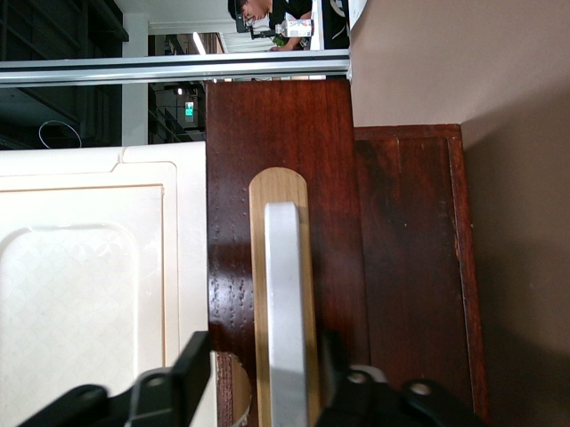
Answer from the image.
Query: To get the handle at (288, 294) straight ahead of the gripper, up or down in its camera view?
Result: up
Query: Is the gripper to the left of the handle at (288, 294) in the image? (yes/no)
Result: yes
